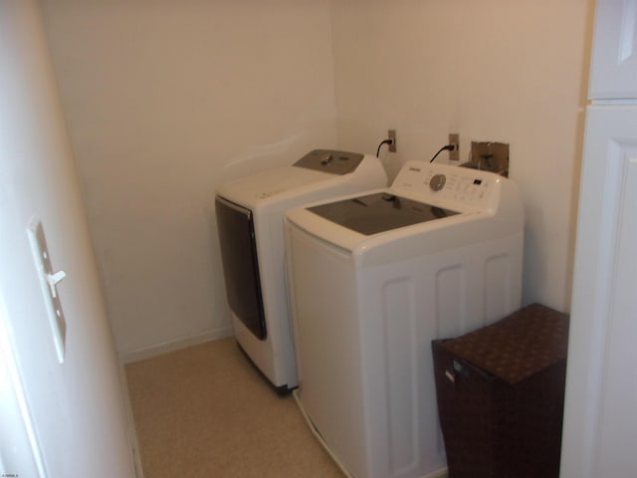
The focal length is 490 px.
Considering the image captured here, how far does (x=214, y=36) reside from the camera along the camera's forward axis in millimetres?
2453

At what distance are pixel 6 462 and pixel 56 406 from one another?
11 centimetres

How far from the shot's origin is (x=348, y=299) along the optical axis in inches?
56.7

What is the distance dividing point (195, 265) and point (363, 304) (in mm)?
1521

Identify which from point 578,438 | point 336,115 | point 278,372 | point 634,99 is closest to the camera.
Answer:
point 634,99

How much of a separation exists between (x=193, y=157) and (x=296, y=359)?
3.84 ft

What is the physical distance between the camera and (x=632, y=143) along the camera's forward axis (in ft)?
2.65

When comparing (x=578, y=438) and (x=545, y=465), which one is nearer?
(x=578, y=438)

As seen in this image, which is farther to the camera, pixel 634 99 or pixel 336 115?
pixel 336 115

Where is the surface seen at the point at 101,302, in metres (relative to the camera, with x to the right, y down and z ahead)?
(-0.79, 0.23, 1.78)

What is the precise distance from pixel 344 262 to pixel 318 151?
1.23 meters

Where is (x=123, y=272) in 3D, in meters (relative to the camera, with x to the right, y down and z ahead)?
(-1.01, 0.17, 2.56)

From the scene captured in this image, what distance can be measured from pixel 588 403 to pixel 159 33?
230 centimetres

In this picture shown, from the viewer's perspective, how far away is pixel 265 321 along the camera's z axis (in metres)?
2.15

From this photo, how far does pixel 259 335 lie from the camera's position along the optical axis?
2.22 meters

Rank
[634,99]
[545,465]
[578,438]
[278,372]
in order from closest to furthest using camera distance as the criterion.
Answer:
[634,99]
[578,438]
[545,465]
[278,372]

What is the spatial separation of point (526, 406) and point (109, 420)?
1048 mm

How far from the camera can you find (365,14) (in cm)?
239

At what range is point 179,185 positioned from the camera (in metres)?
2.56

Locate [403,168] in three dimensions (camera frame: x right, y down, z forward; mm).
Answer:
(348, -287, 2016)

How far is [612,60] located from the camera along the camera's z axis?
0.82 m

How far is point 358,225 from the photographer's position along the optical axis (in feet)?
5.11

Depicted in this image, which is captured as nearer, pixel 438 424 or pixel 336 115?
pixel 438 424
